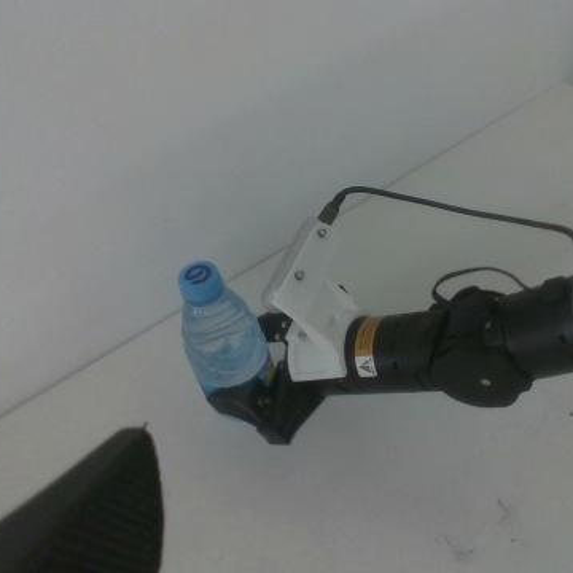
(1) Q: how far are the fingertips from the bottle seen at (223,344)? Answer in cm.
Solution: The Euclidean distance from the gripper fingertips to the bottle seen at (223,344) is 44.4 cm.
